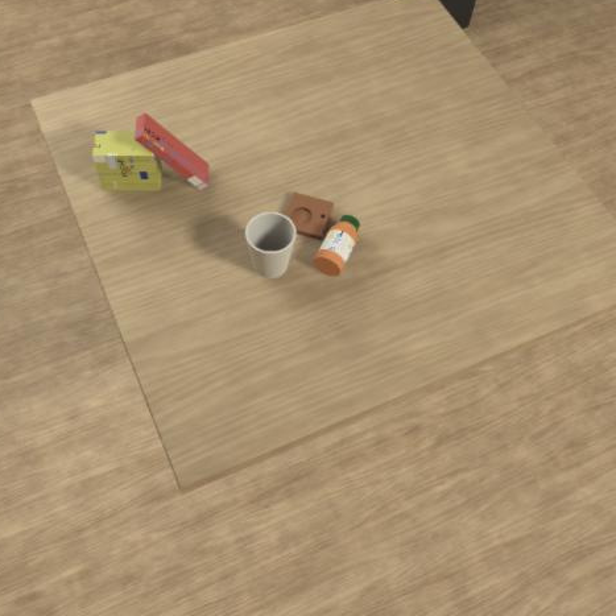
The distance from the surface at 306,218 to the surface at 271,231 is 3 in.
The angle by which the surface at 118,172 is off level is 90°.
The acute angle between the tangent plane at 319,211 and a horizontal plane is 1°.
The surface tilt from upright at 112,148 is 89°.
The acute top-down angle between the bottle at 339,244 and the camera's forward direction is 20°.
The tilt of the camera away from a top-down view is 30°.
